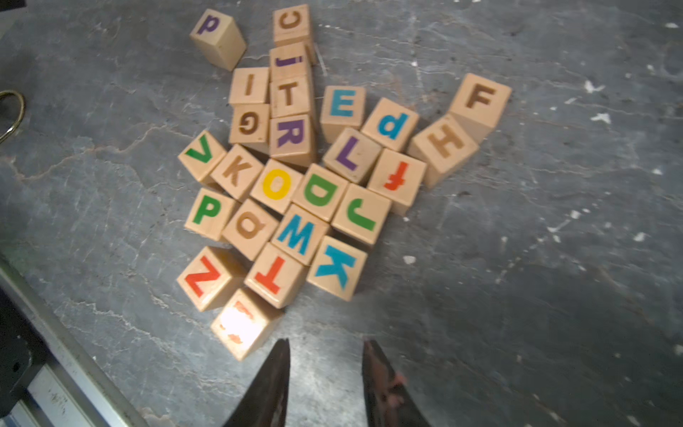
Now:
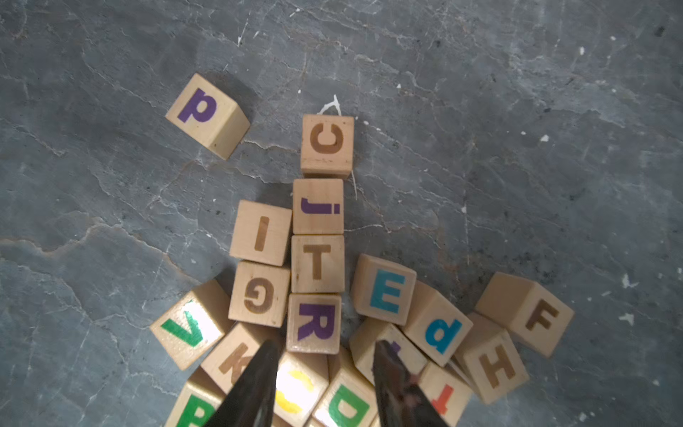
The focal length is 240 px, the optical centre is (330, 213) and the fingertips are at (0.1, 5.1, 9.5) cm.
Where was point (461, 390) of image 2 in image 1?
[415, 164]
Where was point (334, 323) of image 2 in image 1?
[304, 132]
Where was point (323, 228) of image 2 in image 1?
[291, 73]
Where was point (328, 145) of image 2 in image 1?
[291, 23]
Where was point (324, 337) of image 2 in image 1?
[297, 142]
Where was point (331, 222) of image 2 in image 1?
[296, 68]
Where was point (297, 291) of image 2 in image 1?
[276, 116]
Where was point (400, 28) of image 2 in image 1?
out of view
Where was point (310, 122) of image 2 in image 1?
[279, 13]
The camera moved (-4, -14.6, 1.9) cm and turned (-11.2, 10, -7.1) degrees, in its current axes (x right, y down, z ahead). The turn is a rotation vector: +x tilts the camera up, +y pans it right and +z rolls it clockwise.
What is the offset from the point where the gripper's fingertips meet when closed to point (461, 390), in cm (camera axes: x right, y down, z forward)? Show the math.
Same point in image 1: (415, 164)
Lens distortion: small
With the camera's turn undone = (415, 164) rotated by (11.2, -10, 7.1) degrees = (382, 125)
Shift in y = 125 − 390 = -265 px
Pixels from centre = 125 − 213 = -88 px
Depth = (focal length × move down − pixels from centre × move ahead) / shift = (240 × (-14.6) − (-88) × 1.9) / (-265) = (-3504 − (-167.2)) / (-265) = -3336.8 / (-265) = 12.6 cm
Right of the camera ≈ 6.9 cm
Down from the camera ≈ 8.7 cm
Offset = (right, down, depth) − fingertips = (6.9, 8.7, 12.6) − (0.1, 5.1, 9.5) = (6.8, 3.6, 3.1) cm
Is that point where the fingertips would close? no
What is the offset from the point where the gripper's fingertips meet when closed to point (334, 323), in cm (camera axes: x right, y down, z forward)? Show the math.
Same point in image 1: (304, 132)
Lens distortion: small
With the camera's turn undone = (304, 132) rotated by (11.2, -10, 7.1) degrees = (271, 66)
Shift in y = 66 − 323 = -257 px
Pixels from centre = 66 − 213 = -147 px
Depth = (focal length × move down − pixels from centre × move ahead) / shift = (240 × (-14.6) − (-147) × 1.9) / (-257) = (-3504 − (-279.3)) / (-257) = -3224.7 / (-257) = 12.5 cm
Right of the camera ≈ 0.2 cm
Down from the camera ≈ 5.3 cm
Offset = (right, down, depth) − fingertips = (0.2, 5.3, 12.5) − (0.1, 5.1, 9.5) = (0.1, 0.2, 3.0) cm
Is that point where the fingertips would close? no
